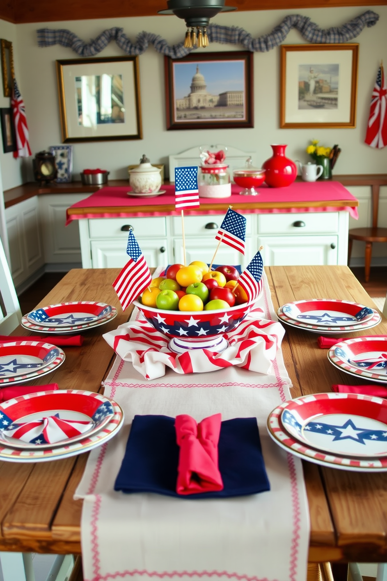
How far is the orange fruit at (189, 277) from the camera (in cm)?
138.0
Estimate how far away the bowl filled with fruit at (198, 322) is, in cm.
134.2
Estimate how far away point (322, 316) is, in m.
1.65
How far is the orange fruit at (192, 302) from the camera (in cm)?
130.4
